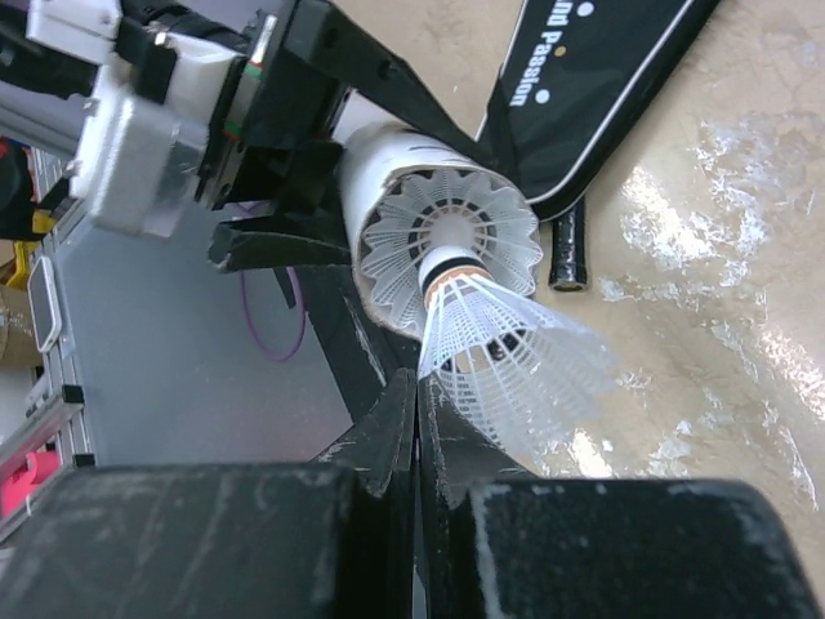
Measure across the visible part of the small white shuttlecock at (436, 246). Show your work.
Physical size ≈ 6.1 cm
Endpoints: (365, 275), (530, 209)
Size in the image = √((530 - 365)² + (275 - 209)²) = 178 px
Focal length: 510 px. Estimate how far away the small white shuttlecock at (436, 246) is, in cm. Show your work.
Depth = focal length × physical size / size in the image = 510 × 6.1 / 178 = 17.5 cm
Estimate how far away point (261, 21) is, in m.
0.189
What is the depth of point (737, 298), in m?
0.347
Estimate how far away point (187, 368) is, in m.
0.611
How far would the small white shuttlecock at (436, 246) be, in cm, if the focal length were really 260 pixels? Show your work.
Depth = focal length × physical size / size in the image = 260 × 6.1 / 178 = 8.9 cm
